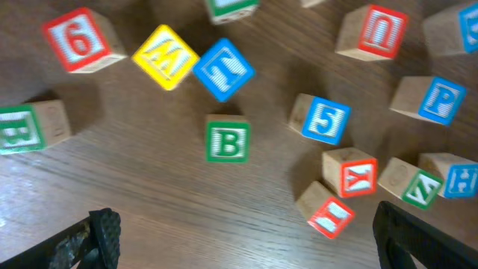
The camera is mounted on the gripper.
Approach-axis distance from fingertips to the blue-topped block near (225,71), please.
9.1 centimetres

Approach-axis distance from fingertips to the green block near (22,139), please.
6.8 centimetres

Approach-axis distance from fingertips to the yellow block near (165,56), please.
8.9 centimetres

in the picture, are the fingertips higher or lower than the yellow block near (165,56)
lower

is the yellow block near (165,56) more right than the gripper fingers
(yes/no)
no

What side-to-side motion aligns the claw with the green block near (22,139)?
left: 14.0 centimetres

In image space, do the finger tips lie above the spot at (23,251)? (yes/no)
yes

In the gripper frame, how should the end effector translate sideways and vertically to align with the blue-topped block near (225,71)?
left: 0.9 centimetres; up: 3.9 centimetres

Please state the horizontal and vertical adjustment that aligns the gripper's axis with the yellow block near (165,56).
left: 4.6 centimetres; up: 4.9 centimetres

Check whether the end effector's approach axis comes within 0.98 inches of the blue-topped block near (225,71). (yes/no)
no

